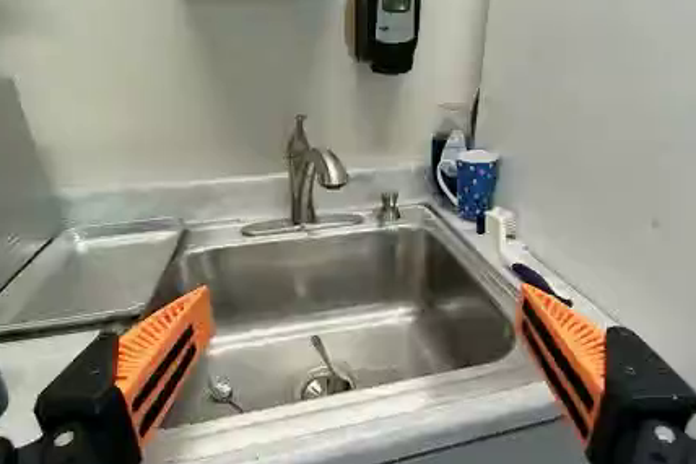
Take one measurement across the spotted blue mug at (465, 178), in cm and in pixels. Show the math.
Physical span ≈ 13.9 cm
Endpoints: (459, 213), (471, 151)
Apparent span = √((471 − 459)² + (213 − 151)²) = 63 px
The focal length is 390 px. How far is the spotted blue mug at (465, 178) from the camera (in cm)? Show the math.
Depth = focal length × physical span ÷ apparent span = 390 × 13.9 ÷ 63 = 86.0 cm
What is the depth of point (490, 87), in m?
0.84
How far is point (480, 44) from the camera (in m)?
0.90
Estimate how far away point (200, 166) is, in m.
0.86
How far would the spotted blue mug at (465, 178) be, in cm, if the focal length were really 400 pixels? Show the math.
Depth = focal length × physical span ÷ apparent span = 400 × 13.9 ÷ 63 = 88.3 cm
